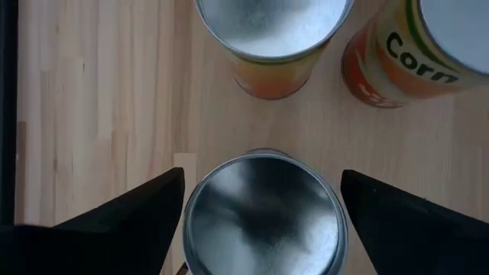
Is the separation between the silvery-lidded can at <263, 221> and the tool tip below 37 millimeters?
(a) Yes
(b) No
a
